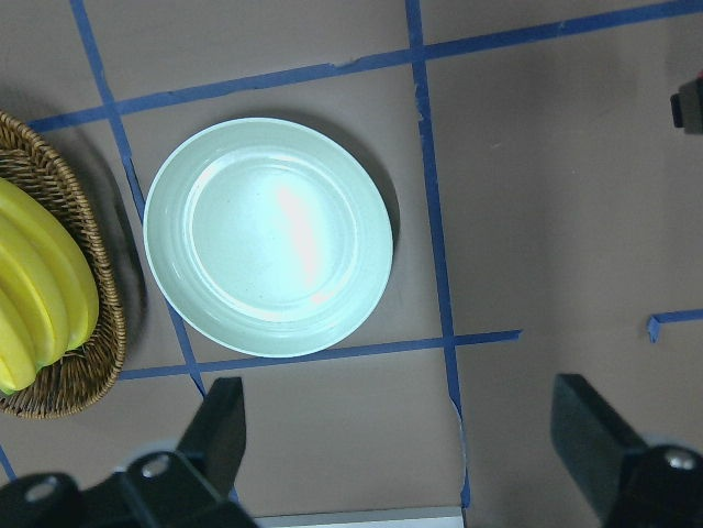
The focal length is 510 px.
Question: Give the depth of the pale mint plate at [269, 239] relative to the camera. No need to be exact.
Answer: Maybe 42 centimetres.

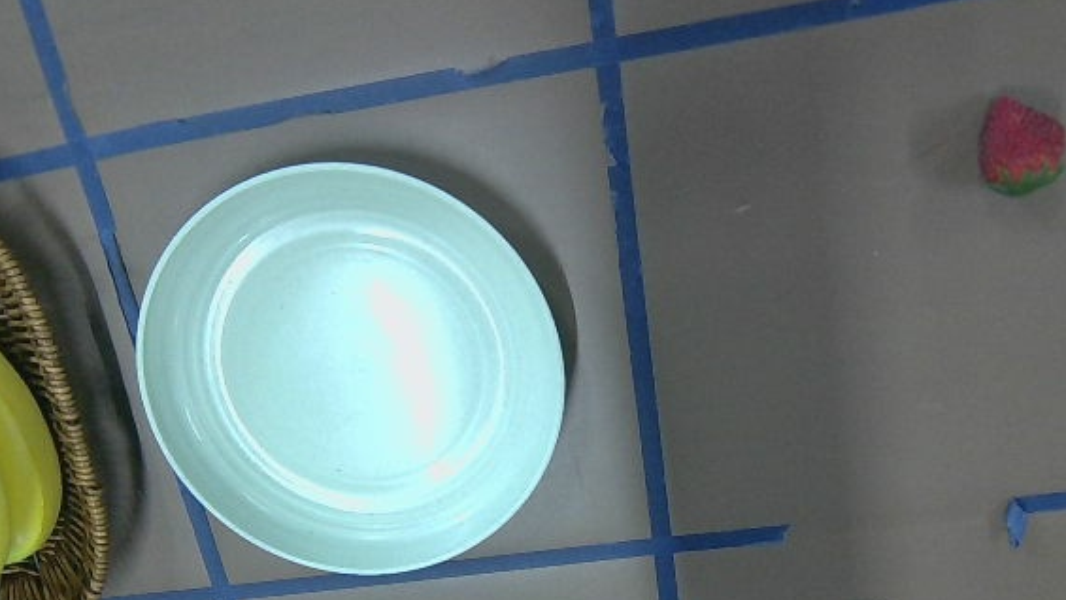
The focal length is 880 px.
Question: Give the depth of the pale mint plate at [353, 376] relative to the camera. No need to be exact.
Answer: Maybe 42 centimetres.

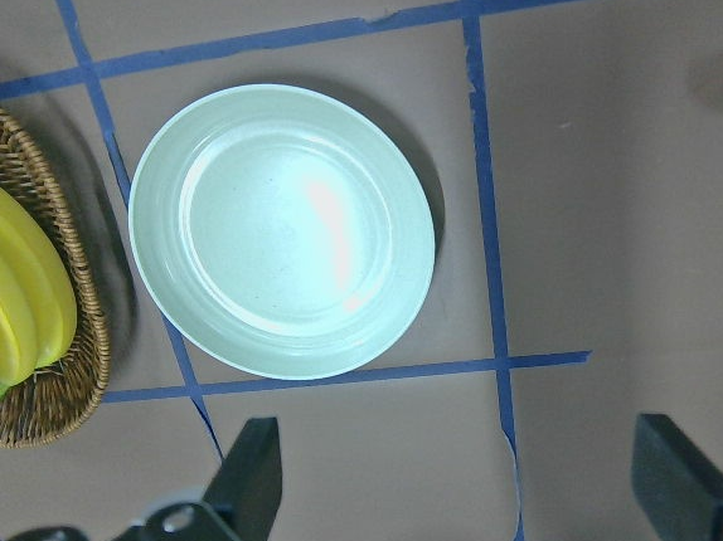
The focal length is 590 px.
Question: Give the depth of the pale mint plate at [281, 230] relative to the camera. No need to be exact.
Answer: Maybe 39 centimetres.

